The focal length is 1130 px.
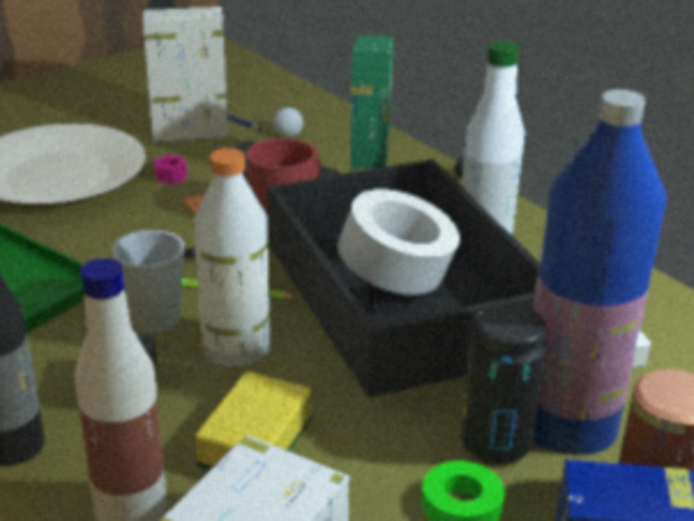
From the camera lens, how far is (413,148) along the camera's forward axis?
1510 millimetres

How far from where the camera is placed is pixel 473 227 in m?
1.227

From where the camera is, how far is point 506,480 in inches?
37.64

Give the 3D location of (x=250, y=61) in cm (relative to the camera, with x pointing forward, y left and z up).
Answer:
(177.3, 15.1, 30.8)

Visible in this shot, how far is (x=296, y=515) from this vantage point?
823 mm

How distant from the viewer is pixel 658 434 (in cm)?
85.3

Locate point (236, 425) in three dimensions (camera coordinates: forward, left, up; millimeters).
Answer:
(954, 94, -141)

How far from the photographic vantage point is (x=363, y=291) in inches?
47.32

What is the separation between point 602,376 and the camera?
944mm

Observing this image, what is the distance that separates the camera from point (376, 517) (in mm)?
913

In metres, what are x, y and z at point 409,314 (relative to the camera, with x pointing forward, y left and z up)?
(1.166, -0.063, -0.056)

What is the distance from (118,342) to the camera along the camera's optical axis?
814 mm
